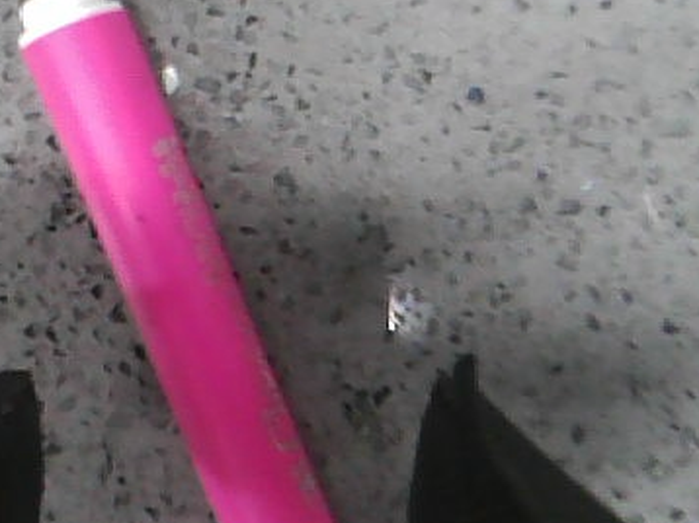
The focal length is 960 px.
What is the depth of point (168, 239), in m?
0.128
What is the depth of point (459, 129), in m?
0.144
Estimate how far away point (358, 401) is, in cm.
14.4
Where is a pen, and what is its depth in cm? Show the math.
Pixel: (82, 47)
Endpoints: (153, 359), (250, 319)
Size in pixels = √((250 - 153)² + (359 - 319)²) = 105 px
Real size ≈ 1.4 cm
Distance from the camera = focal length · real size / size in pixels = 960 · 1.4 / 105 = 12.8 cm
